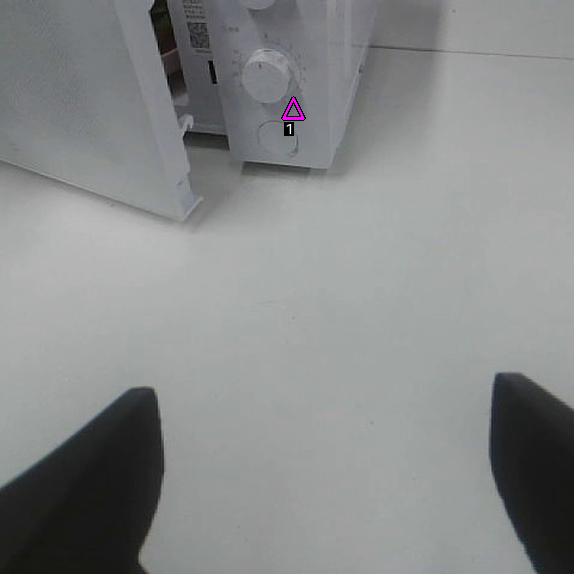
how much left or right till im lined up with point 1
left by 0.3 inches
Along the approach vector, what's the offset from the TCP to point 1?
9.1 inches
